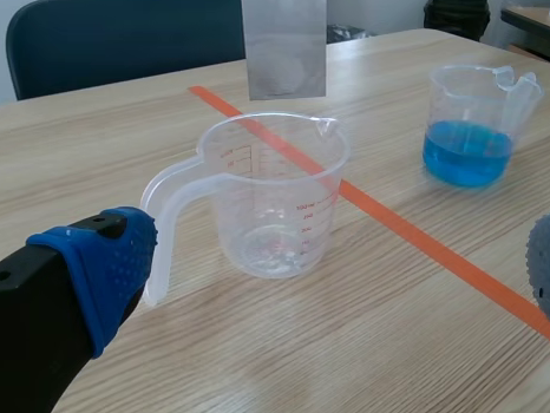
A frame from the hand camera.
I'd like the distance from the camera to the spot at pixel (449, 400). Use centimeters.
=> 23.7
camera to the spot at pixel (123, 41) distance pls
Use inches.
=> 27.8
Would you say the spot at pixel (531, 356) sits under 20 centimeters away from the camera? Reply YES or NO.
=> NO
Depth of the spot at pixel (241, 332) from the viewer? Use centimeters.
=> 27.8
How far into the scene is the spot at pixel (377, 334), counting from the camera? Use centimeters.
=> 27.5
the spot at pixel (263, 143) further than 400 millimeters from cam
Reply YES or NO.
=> NO
